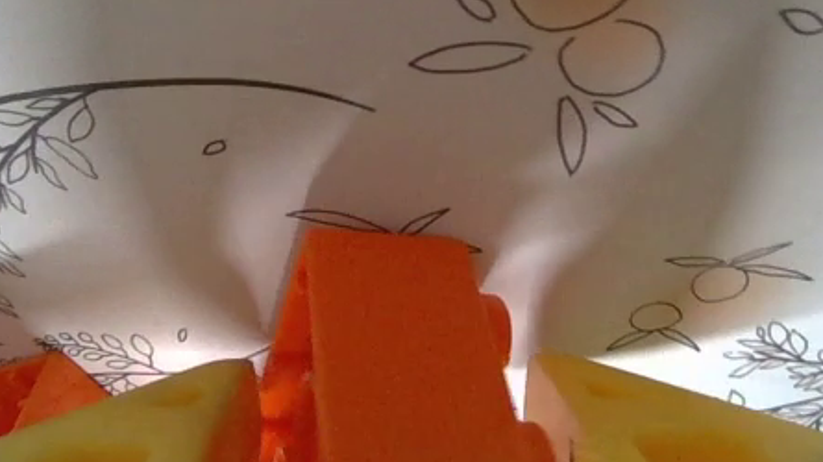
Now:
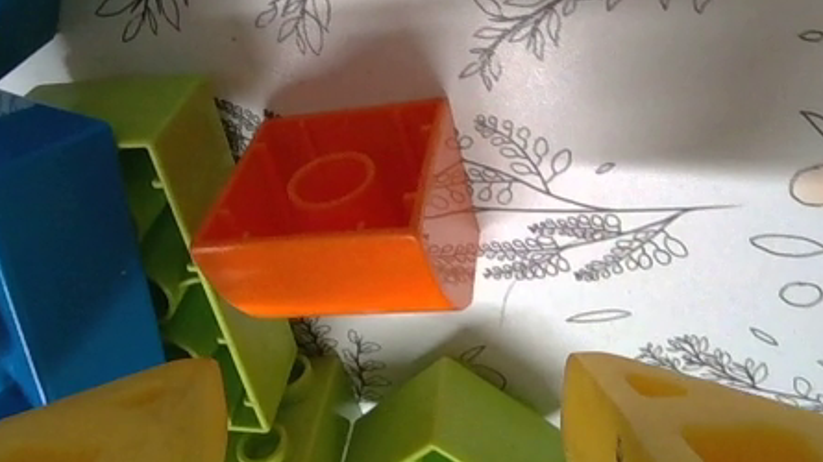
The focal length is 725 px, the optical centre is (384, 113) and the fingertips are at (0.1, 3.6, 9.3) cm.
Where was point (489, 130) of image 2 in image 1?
[56, 346]
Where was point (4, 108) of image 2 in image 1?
out of view
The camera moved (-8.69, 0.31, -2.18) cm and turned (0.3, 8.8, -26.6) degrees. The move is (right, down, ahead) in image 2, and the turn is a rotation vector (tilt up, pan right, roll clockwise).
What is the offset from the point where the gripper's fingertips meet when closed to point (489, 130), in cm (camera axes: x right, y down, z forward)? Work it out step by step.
Match in image 1: (56, 346)
Lens distortion: small
With the camera's turn undone = (56, 346) rotated by (-0.3, -8.8, 26.6) degrees = (-167, 157)
Shift in x = -167 - 489 = -656 px
Pixels from centre = -167 - 384 = -551 px
Depth = (focal length * move right - pixels from centre * move ahead) / shift = (725 * (-8.69) - (-551) * (-2.18)) / (-656) = (-6300.25 - 1201.18) / (-656) = -7501.43 / (-656) = 11.4 cm
Right of the camera = (x - centre x) * depth / focal length = (489 - 384) * 11.4 / 725 = 1.7 cm
Down from the camera = (y - centre y) * depth / focal length = (130 - 113) * 11.4 / 725 = 0.3 cm
From the fingertips = (right, down, depth) - fingertips = (1.7, 0.3, 11.4) - (0.1, 3.6, 9.3) = (1.6, -3.3, 2.1) cm
Between the fingers? no
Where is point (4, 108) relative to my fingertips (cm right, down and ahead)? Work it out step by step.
Match in image 1: out of view, so can't triangulate
Depth by eye: about 10.2 cm
Right of the camera = (x - centre x) * depth / focal length = (4 - 384) * 10.2 / 725 = -5.3 cm
Down from the camera = (y - centre y) * depth / focal length = (108 - 113) * 10.2 / 725 = -0.1 cm
From the fingertips = (right, down, depth) - fingertips = (-5.3, -0.1, 10.2) - (0.1, 3.6, 9.3) = (-5.4, -3.7, 0.9) cm
Between the fingers? no
